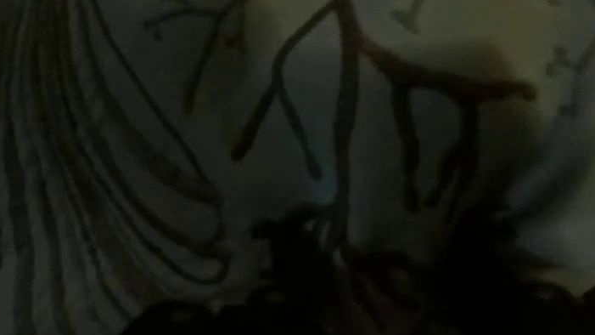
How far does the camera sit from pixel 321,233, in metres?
It's roughly 0.140 metres from the lens.

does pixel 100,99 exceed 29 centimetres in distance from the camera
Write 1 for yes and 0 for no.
0

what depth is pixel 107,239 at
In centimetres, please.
Its depth is about 15.1 centimetres.

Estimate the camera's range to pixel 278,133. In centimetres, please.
About 13.8 centimetres.

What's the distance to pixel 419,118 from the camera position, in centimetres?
About 13.1 centimetres from the camera.

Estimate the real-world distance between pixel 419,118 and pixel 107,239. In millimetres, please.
Close to 80 millimetres.

